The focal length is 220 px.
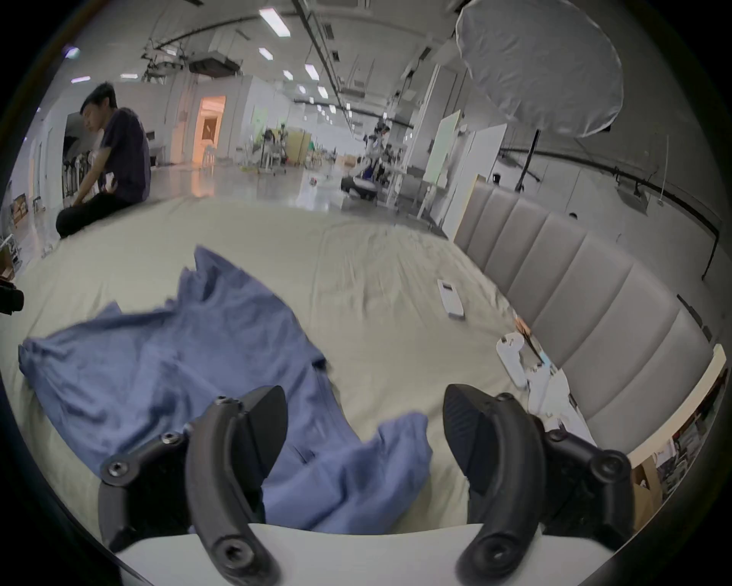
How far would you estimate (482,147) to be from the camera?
7.116 feet

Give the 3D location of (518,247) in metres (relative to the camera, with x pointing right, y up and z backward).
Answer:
(0.505, 0.152, -0.594)

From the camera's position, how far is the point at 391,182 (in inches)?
157.87

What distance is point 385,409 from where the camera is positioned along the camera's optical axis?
0.851 ft

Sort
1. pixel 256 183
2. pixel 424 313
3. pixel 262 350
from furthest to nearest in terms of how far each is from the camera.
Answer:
pixel 256 183, pixel 424 313, pixel 262 350

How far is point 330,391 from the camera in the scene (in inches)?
9.90

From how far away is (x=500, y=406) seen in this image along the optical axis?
2.66 inches

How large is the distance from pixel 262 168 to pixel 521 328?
19.965ft

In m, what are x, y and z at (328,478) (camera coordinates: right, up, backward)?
(-0.037, -0.180, -0.158)

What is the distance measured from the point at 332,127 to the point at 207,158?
375.8 centimetres

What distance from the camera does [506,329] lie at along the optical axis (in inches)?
19.57

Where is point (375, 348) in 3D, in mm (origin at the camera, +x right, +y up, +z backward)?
(15, -90, -345)

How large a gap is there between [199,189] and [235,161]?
3.299 m

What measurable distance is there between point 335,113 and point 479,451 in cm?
755.9

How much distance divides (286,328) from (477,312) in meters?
0.467

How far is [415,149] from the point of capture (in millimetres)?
4583

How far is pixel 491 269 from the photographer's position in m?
0.716

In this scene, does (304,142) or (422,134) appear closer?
(422,134)

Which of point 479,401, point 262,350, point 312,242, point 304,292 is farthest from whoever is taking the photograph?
point 312,242

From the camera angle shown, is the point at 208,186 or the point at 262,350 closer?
the point at 262,350

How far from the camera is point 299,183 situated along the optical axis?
3.984 metres

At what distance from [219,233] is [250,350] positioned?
0.439 m
